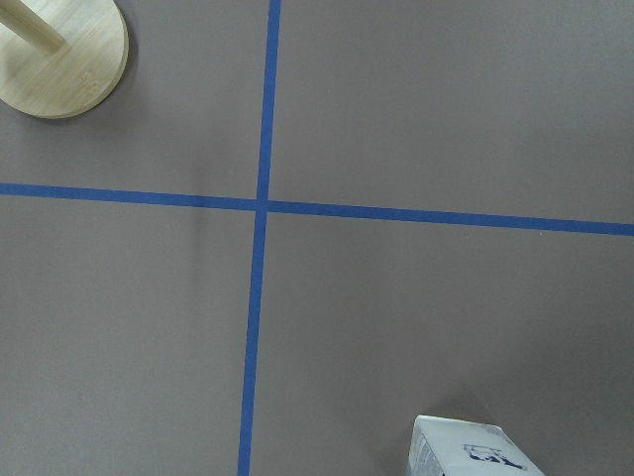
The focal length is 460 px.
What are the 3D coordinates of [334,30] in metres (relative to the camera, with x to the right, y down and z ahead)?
(0.015, -0.183, 0.402)

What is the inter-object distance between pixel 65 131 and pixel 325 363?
0.303m

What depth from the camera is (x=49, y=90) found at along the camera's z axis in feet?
1.278

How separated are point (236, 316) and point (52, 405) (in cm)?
17.6

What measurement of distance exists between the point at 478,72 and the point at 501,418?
0.299 metres

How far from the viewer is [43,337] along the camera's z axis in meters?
0.398

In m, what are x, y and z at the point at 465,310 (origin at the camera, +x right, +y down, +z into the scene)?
(0.127, 0.060, 0.397)

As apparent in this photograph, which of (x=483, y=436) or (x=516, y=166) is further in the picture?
(x=516, y=166)

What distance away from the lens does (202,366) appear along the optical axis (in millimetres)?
397

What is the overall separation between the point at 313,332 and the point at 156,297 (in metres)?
0.139

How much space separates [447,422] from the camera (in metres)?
0.385

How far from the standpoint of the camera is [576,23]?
401 mm

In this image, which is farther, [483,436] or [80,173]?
[80,173]

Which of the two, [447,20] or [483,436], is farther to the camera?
[447,20]

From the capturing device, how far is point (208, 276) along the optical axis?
39.8cm

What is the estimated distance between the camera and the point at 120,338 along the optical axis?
0.398 metres

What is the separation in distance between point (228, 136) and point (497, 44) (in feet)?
0.813

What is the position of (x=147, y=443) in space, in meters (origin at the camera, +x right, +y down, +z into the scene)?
(-0.147, 0.175, 0.396)

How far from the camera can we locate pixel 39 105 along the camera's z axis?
0.390 meters

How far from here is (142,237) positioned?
39.9cm

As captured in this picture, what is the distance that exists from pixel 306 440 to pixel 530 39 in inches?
15.68
